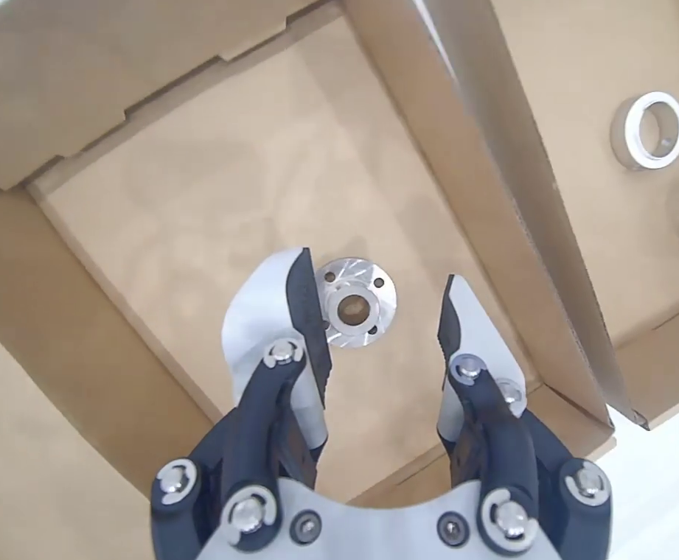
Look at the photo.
Find out if the surface at (416,40) is farther than 70 millimetres from the camera -> Yes.
What's the camera depth reading for the surface at (158,449)? -> 191 millimetres.
the surface at (63,489) vs the surface at (360,520), which is further away -> The surface at (63,489).
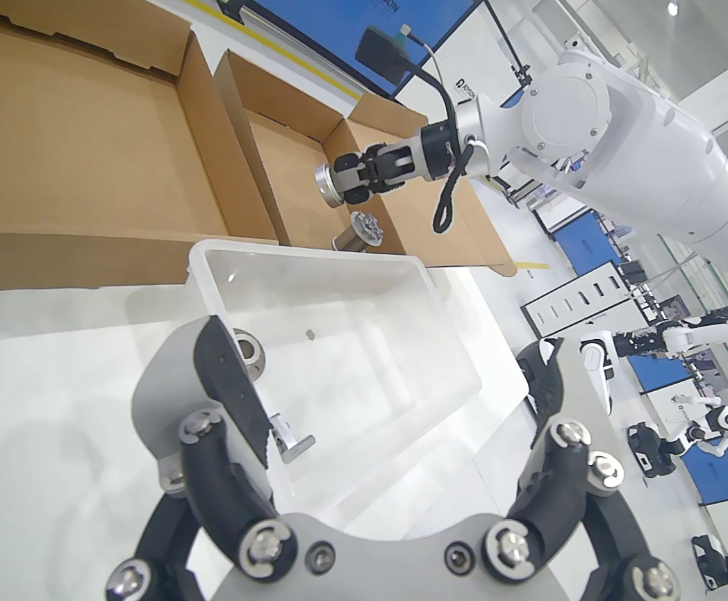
Find out if the surface at (199,140) is farther than 200 millimetres from the camera -> Yes.
What's the camera depth reading for the surface at (462,285)? -> 776 millimetres.
the surface at (31,458) vs the surface at (654,42), which is further away -> The surface at (654,42).
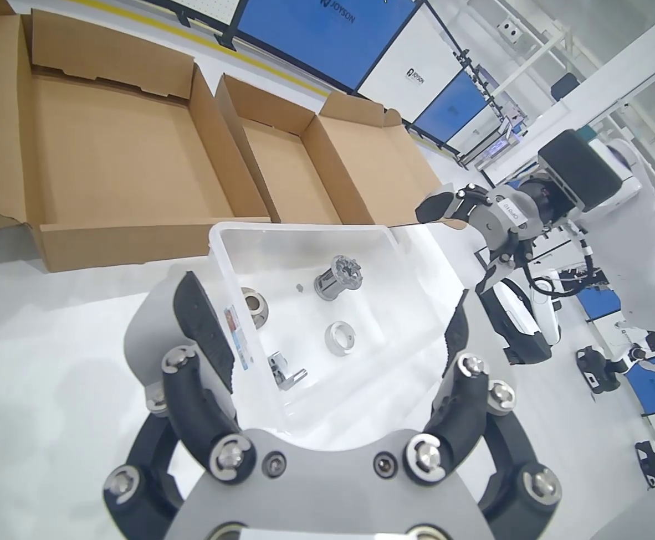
Find out if the surface at (176,335) is farther than 46 millimetres from the camera -> Yes.
What's the camera depth reading for the surface at (575,57)? -> 3090 millimetres.
the surface at (385,342) vs the surface at (157,524), which is further away -> The surface at (385,342).
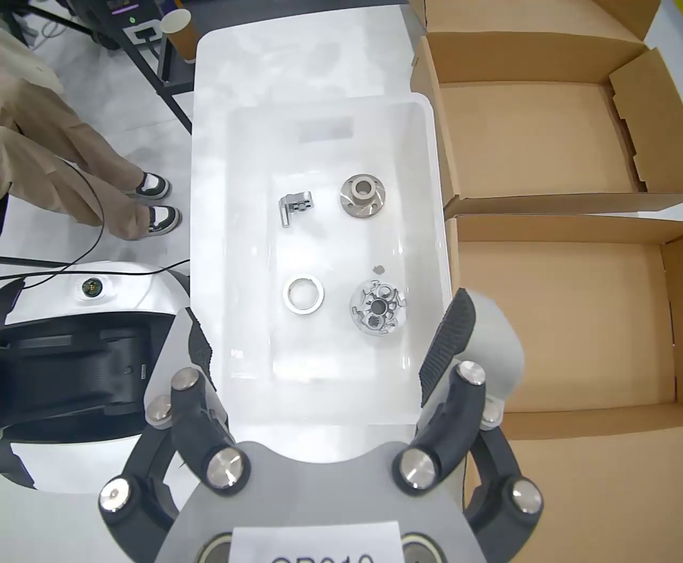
Find out if the surface at (548,530) is farther than 81 millimetres from the camera -> Yes.
What's the camera depth reading for the surface at (397,198)? -> 324 millimetres.
the surface at (174,365) vs the surface at (163,201), which is further away -> The surface at (163,201).
